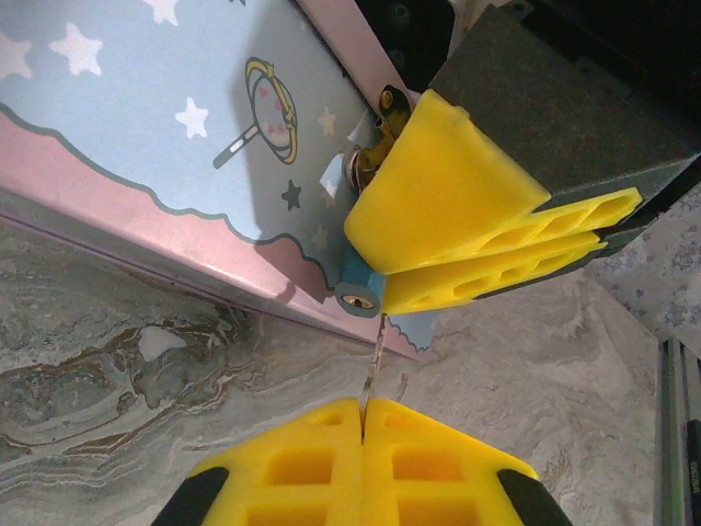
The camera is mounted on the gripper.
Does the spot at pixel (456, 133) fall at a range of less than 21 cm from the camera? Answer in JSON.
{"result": true}
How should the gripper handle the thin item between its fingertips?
Grip firmly, keep it straight, don't bend it.
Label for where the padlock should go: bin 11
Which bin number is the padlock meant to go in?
The padlock should go in bin 11.
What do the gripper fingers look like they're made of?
They look like they're made of yellow plastic or rubber.
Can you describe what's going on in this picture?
Two sets of yellow gripper fingers are working near a pastel pink and blue box decorated with stars and a hand mirror. One set is by a small padlock on the box, while the other, at the bottom, pinches a thin key pointing towards the lock. A grey and brown marbled surface lies underneath.
